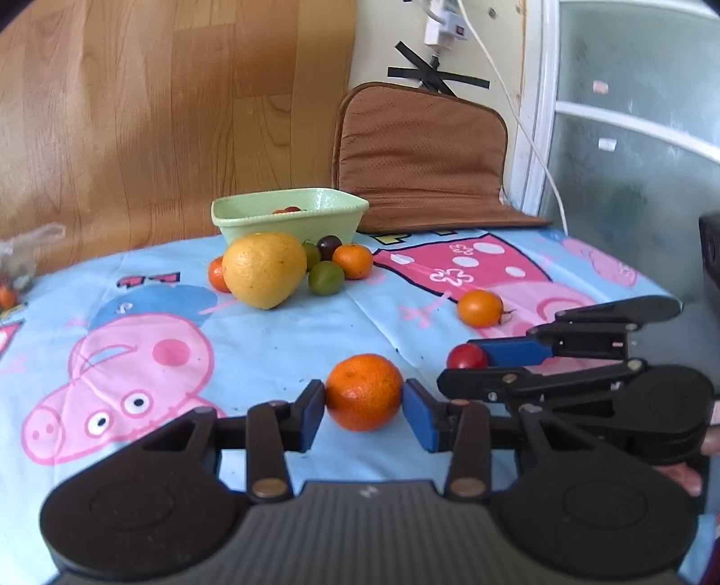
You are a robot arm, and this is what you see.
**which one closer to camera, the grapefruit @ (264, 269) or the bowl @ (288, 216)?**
grapefruit

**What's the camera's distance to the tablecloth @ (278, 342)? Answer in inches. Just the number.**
8.8

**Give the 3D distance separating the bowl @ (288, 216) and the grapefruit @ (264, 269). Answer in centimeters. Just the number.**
10.3

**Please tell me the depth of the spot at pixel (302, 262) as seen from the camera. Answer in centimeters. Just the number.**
25.2

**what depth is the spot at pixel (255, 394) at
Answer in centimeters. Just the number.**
18.2

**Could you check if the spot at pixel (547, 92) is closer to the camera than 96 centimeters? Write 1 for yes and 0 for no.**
1

